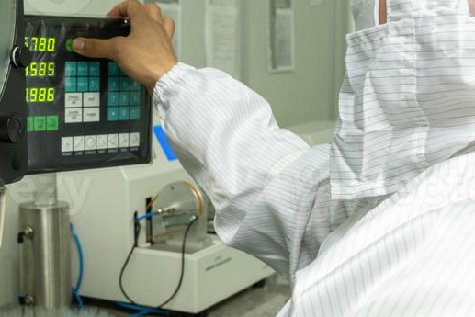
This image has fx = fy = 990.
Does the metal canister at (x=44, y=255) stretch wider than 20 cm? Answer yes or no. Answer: No
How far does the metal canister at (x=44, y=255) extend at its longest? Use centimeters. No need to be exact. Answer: Approximately 19 cm
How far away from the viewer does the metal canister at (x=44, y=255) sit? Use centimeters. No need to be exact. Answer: Approximately 180 cm
